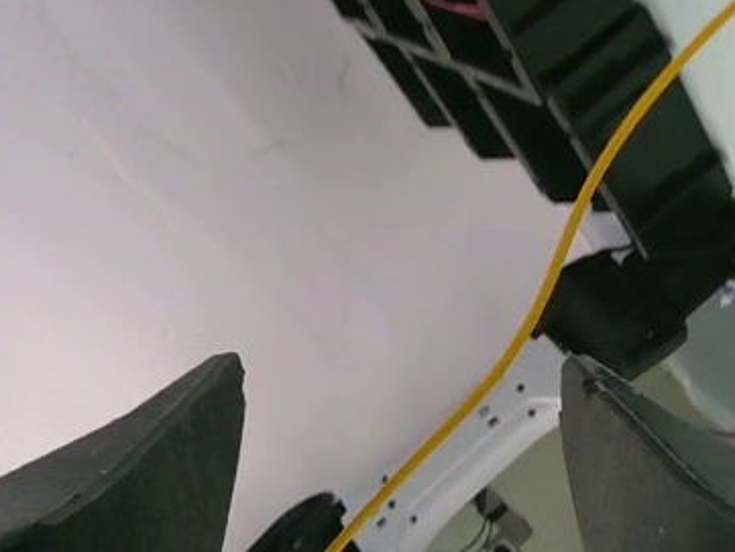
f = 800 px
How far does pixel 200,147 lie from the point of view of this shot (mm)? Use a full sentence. Measured from the camera, pixel 200,147 is 742 mm away.
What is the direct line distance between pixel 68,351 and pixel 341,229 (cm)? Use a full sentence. As the crow flies, pixel 68,351 to pixel 341,229 is 29.0 cm.
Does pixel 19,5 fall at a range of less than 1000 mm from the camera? Yes.
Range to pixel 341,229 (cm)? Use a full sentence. In this image, the depth of pixel 341,229 is roughly 82.3 cm.
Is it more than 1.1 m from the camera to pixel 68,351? No.
